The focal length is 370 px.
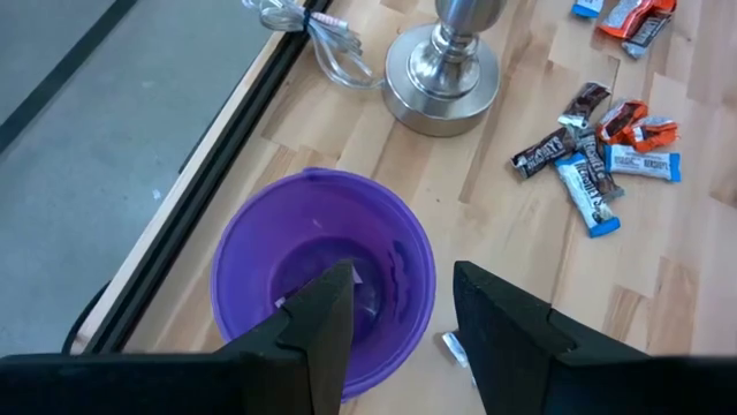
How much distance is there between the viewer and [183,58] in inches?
54.23

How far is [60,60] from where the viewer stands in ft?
4.428

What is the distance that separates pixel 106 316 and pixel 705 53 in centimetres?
74.3

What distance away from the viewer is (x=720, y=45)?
486 mm

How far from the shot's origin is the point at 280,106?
411 millimetres

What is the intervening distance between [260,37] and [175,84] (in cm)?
36.3

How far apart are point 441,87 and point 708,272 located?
0.342 m

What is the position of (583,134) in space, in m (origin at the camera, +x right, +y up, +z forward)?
(0.238, 0.087, 0.417)

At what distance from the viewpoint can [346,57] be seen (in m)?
0.413

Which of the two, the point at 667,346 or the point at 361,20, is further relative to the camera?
the point at 361,20

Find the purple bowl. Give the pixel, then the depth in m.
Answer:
[248, 247], 0.279 m

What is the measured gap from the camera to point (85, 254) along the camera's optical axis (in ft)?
3.749

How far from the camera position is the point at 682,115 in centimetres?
44.8

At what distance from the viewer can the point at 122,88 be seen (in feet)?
4.348

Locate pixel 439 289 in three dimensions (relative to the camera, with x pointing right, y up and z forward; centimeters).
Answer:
(6.6, -7.7, 36.3)

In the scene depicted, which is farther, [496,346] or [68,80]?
[68,80]

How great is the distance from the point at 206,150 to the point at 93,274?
1047 mm

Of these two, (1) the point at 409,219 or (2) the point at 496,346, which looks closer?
(2) the point at 496,346
